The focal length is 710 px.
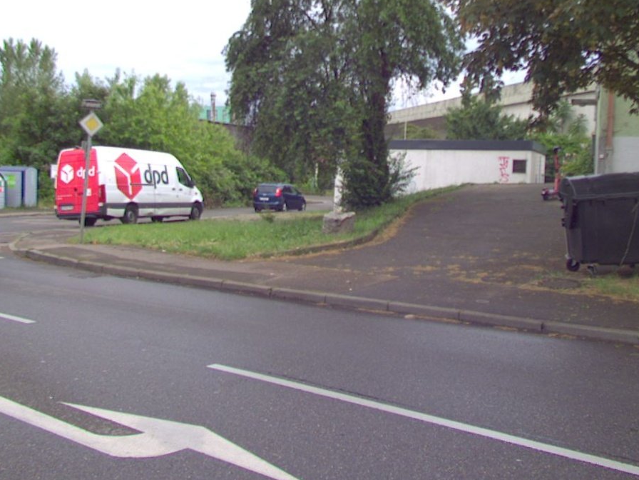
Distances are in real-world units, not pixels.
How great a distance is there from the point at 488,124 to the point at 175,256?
117ft

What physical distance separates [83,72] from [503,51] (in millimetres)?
41581

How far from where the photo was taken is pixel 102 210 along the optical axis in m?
22.4

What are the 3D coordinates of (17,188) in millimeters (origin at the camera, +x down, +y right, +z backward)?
(-2255, -13766, -32068)

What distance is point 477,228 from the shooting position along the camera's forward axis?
47.0 feet

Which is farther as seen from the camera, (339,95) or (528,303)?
(339,95)

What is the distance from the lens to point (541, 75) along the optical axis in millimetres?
9986

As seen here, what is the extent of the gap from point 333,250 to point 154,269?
10.9ft

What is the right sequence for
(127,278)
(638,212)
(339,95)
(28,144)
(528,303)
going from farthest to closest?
(28,144), (339,95), (127,278), (638,212), (528,303)

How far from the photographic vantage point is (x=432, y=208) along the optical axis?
1694 cm

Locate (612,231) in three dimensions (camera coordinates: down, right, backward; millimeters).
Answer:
(-125, 4051, -9953)

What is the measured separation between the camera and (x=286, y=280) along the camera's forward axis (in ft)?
35.8

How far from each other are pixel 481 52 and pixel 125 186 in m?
17.0

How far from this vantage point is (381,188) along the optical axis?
18740 mm

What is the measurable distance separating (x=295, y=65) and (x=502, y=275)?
769 cm

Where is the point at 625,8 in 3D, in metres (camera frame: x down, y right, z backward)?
(-2.41, 3.26, -7.49)

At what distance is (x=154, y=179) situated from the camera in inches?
989

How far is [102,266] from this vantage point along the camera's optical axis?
13.0m

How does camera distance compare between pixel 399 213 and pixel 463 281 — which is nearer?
pixel 463 281

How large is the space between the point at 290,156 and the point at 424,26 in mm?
4565

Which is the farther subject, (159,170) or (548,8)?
(159,170)

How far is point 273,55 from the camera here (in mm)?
17686

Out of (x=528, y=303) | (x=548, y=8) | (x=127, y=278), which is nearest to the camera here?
(x=548, y=8)
